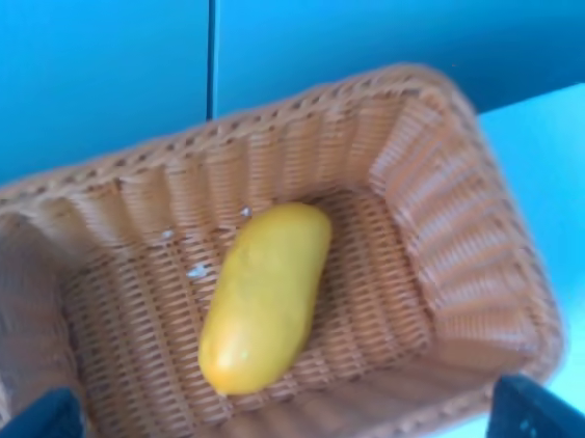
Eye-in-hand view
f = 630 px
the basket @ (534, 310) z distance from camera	13.1 in
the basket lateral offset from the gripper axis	right 5.6 in
